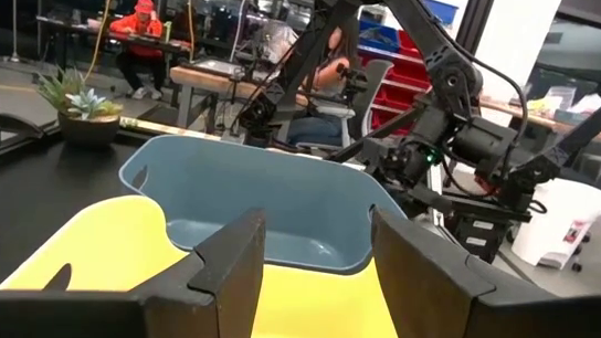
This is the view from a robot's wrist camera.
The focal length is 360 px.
pixel <144, 10> vs pixel <267, 155>, which is further away Pixel <144, 10>.
I'm trying to tell which is farther from the camera, pixel <560, 34> or pixel <17, 201>. Pixel <560, 34>.
Checking: how far is pixel <388, 219> from my camera right now? 9.6 cm.
Which is the more faraway one, pixel <73, 78> or pixel <218, 185>? Pixel <73, 78>.
How long would a straight line from pixel <17, 201> to pixel <560, 34> be? 496.6 cm.
Can you estimate how far pixel <267, 155> is from pixel <73, 78>? 44.5 cm.
